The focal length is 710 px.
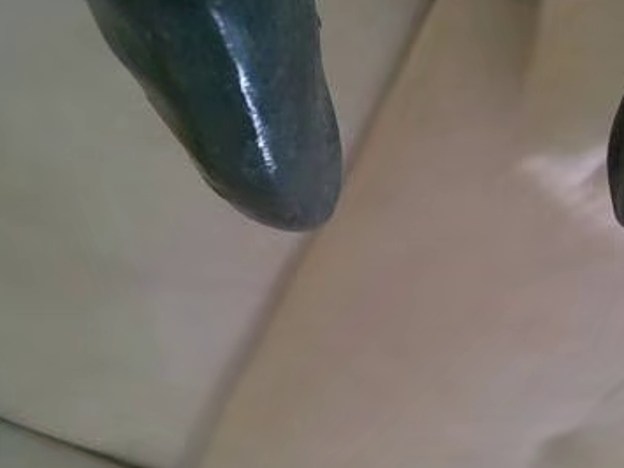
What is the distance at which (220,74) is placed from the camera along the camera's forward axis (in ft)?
0.210

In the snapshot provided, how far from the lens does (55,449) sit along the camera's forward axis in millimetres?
971

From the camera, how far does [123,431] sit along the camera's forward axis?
0.906m

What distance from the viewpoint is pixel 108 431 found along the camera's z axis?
0.914 meters

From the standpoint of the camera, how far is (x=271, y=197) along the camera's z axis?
0.276 ft

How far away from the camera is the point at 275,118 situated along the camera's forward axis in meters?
0.071

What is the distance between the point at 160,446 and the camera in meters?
0.899

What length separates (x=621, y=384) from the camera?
0.640 metres

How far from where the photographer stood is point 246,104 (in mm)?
67
